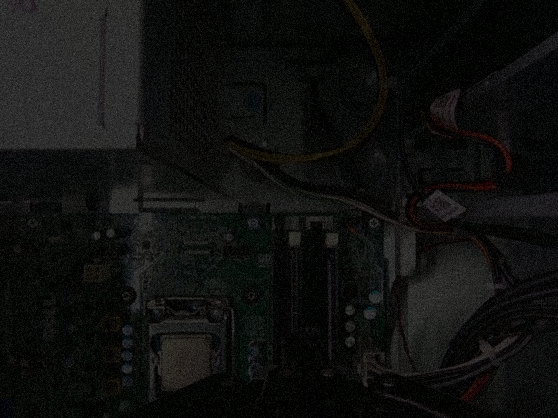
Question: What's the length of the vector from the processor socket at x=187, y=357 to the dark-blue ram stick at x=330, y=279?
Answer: 9.6cm.

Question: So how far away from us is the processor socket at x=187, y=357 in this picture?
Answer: 20.1cm.

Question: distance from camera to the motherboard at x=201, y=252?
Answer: 20.9cm.

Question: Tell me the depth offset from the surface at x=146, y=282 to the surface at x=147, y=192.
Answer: -3.7cm.

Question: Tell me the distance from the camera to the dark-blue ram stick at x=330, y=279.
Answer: 18.9cm.

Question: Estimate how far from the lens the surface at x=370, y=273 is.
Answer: 20.9cm.

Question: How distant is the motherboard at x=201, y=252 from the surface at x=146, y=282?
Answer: 3.8cm.

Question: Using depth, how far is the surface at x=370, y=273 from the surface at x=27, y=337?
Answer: 21.1cm.

